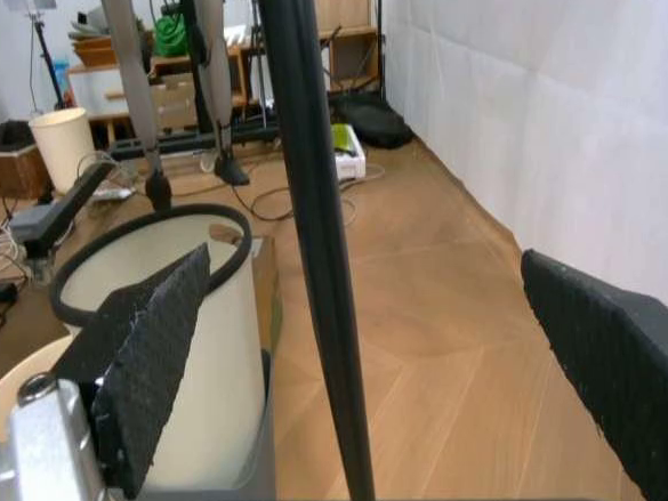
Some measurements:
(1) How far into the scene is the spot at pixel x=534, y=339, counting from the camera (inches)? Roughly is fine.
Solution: 35 in
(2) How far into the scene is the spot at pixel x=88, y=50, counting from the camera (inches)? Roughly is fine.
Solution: 79 in
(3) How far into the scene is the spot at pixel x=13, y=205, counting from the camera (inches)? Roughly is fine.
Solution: 69 in
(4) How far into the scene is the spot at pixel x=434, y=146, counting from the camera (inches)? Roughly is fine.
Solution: 64 in
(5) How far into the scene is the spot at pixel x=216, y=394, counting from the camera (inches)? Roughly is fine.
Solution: 16 in
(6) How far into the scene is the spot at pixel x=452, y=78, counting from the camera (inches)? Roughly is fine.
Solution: 54 in
